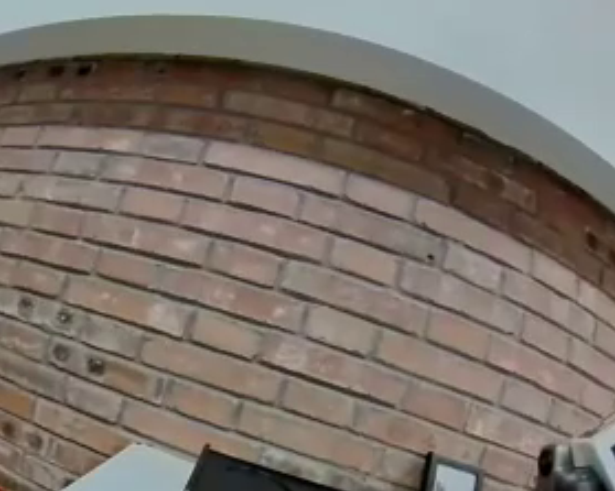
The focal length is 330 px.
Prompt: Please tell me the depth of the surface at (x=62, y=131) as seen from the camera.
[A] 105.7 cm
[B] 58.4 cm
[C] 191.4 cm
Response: [B] 58.4 cm

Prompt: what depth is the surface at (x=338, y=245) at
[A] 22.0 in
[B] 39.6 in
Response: [A] 22.0 in

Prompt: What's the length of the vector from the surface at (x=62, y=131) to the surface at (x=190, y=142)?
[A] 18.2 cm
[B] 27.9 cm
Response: [B] 27.9 cm

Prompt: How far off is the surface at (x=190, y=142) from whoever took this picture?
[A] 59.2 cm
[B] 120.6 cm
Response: [A] 59.2 cm

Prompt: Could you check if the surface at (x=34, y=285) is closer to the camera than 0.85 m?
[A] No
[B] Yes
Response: [B] Yes

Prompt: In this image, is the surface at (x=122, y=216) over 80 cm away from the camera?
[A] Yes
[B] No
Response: [B] No

